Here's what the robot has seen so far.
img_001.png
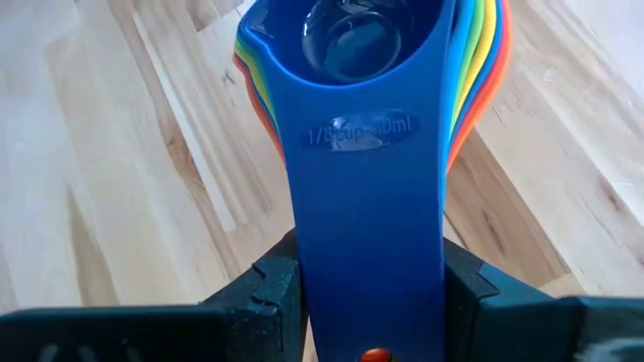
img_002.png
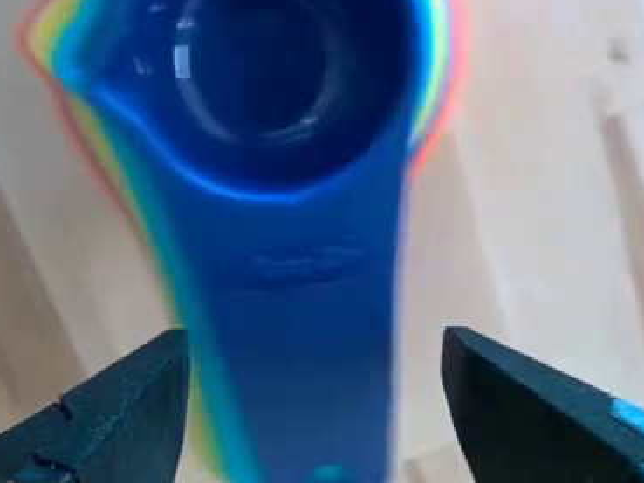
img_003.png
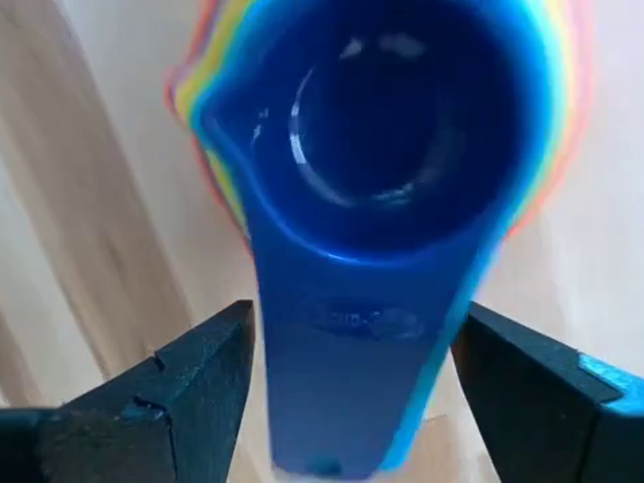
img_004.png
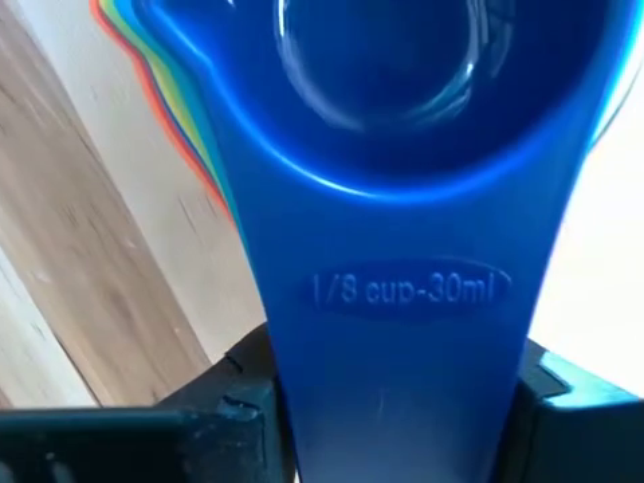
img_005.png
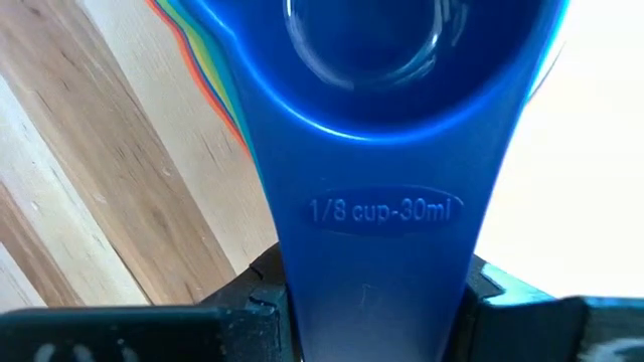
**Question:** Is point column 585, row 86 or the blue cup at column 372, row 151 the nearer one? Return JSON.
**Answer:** {"estimate": "blue cup at column 372, row 151"}

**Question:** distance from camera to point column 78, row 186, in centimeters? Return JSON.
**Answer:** {"estimate_cm": 13.5}

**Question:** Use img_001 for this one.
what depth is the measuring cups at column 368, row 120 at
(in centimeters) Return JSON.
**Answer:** {"estimate_cm": 7.3}

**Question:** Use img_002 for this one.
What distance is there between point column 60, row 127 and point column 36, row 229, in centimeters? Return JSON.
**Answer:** {"estimate_cm": 3.2}

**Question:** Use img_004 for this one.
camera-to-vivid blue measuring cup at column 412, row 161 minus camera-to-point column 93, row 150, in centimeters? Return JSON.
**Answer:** {"estimate_cm": -7.0}

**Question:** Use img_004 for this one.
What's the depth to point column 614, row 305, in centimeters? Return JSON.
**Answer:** {"estimate_cm": 13.0}

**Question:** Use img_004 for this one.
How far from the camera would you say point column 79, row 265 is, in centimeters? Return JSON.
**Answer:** {"estimate_cm": 13.9}

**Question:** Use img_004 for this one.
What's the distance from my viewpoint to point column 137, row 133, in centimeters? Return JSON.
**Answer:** {"estimate_cm": 12.9}

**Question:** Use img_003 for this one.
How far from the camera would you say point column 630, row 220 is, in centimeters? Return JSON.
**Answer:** {"estimate_cm": 15.5}

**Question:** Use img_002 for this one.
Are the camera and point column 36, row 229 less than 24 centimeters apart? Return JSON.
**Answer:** {"estimate": true}

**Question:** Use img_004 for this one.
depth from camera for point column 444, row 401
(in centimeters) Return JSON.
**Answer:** {"estimate_cm": 6.5}

